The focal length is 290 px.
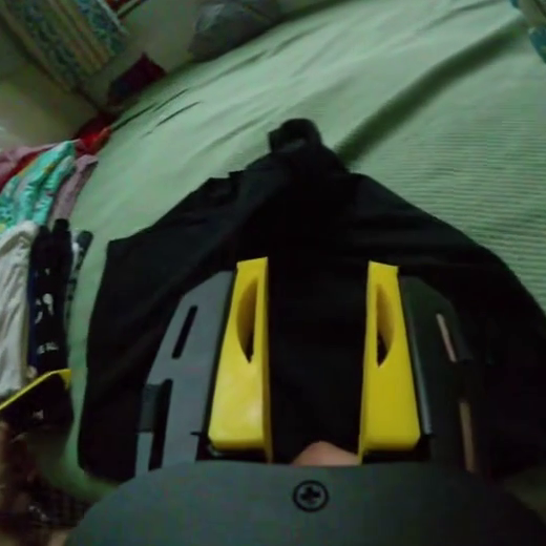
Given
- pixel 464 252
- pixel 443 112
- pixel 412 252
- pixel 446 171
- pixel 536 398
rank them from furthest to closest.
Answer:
pixel 443 112 > pixel 446 171 > pixel 412 252 > pixel 464 252 > pixel 536 398

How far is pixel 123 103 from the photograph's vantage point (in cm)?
152.5

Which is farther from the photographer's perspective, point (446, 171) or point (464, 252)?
point (446, 171)

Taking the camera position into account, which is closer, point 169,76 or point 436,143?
point 436,143

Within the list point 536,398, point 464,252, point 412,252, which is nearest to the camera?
point 536,398

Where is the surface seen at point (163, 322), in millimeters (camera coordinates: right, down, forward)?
(-157, 69, 405)

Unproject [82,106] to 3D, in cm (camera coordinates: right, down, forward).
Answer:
(-128.5, -105.6, 156.0)

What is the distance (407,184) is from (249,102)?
51.6 cm

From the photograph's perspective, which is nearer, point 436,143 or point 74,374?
point 436,143

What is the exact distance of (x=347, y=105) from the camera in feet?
1.511

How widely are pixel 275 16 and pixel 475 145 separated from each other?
1.410m

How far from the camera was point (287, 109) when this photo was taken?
53.8 centimetres

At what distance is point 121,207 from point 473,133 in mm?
750

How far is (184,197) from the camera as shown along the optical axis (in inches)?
20.77

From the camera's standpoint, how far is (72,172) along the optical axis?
3.463 feet

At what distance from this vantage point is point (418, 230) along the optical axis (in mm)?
272

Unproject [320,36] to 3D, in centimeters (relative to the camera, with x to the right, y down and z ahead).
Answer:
(12.6, -78.9, 79.2)

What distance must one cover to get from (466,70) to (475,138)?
0.196 metres

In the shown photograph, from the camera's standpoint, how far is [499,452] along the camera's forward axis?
15.4 centimetres

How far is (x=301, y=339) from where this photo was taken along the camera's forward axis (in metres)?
0.288

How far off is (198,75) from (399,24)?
87.2 cm

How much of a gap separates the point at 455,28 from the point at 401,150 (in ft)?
1.730

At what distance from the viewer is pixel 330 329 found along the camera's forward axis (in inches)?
10.94
